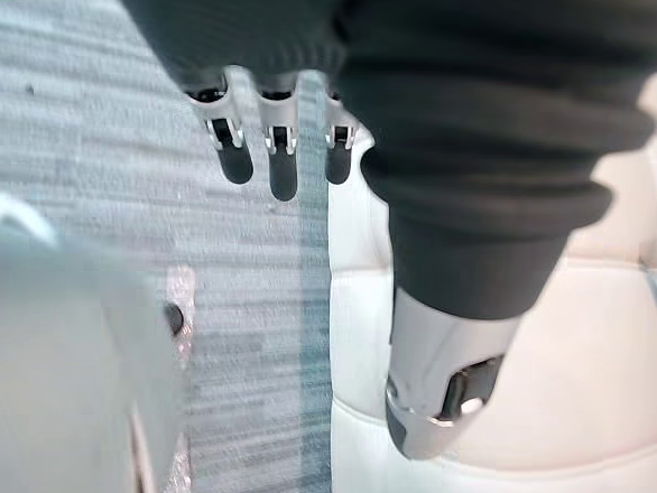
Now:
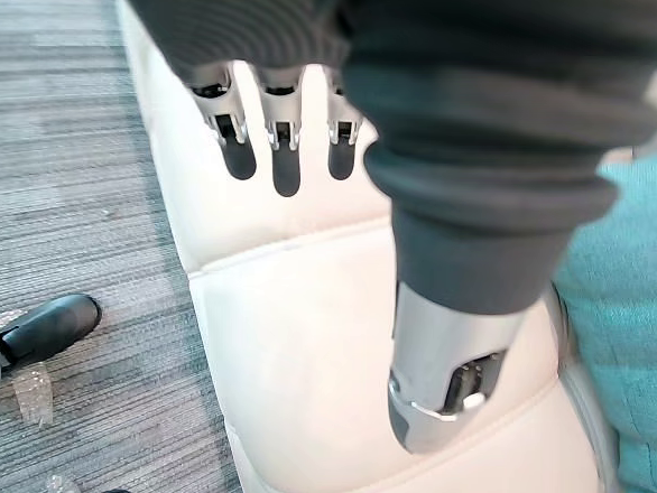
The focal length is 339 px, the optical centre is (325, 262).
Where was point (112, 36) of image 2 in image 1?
hidden
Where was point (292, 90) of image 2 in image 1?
on the gripper
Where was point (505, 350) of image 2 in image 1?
on the gripper
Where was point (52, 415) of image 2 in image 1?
[187, 366]
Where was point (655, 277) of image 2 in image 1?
out of view
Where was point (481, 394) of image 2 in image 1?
on the gripper
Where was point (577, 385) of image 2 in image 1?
out of view
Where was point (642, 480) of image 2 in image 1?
out of view
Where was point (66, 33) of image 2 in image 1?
hidden
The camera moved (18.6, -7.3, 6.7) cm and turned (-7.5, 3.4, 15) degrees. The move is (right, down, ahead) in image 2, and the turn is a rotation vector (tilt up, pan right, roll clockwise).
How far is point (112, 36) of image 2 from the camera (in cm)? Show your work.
Match in image 1: hidden, so can't triangulate
Depth ~ 63.7 cm
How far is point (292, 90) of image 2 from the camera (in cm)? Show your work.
Match in image 1: it moves with the camera, so can't triangulate
Depth ~ 12.3 cm
